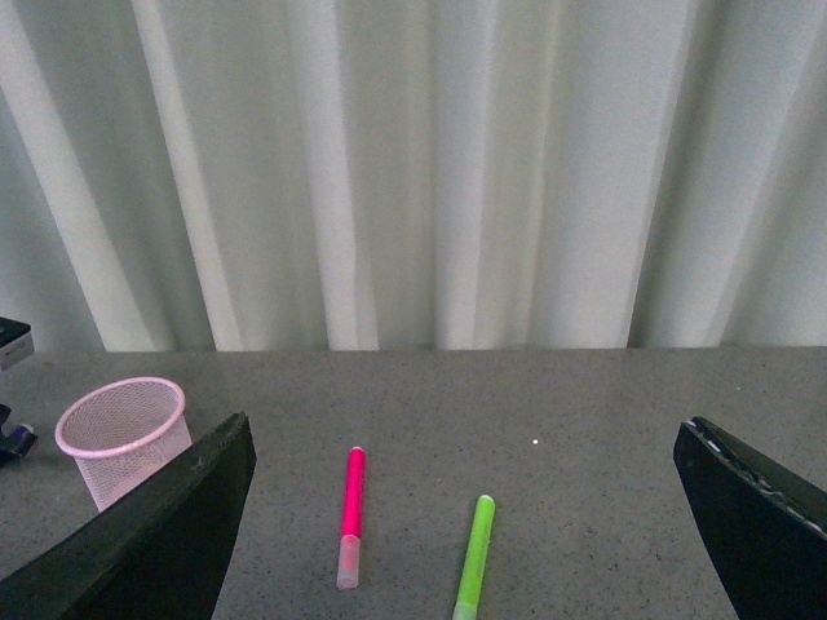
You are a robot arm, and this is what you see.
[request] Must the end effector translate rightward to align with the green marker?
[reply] yes
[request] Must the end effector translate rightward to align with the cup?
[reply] no
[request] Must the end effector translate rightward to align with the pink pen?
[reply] no
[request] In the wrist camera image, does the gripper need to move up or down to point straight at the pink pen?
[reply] down
